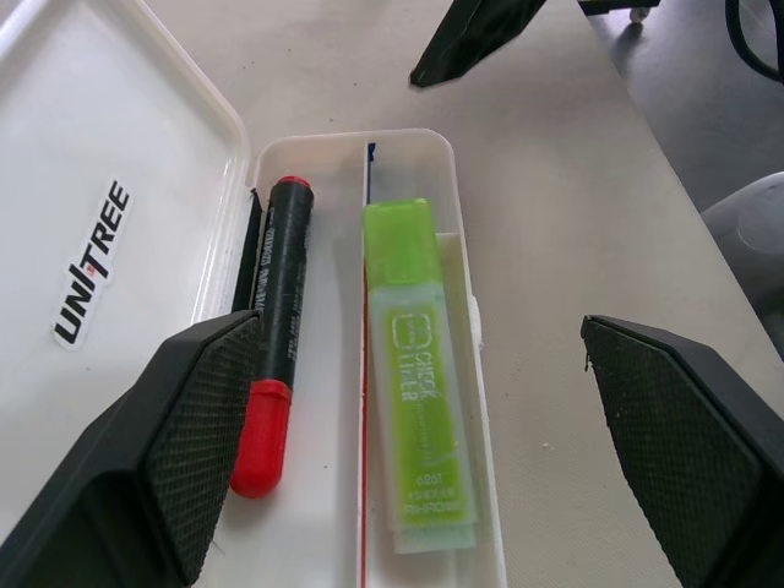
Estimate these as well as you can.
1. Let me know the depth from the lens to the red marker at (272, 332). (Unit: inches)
approximately 6 in
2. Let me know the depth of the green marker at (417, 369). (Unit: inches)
approximately 6 in
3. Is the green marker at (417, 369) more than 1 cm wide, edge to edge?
yes
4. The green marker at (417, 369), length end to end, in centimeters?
approximately 11 cm
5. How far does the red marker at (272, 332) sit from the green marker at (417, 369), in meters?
approximately 0.05 m
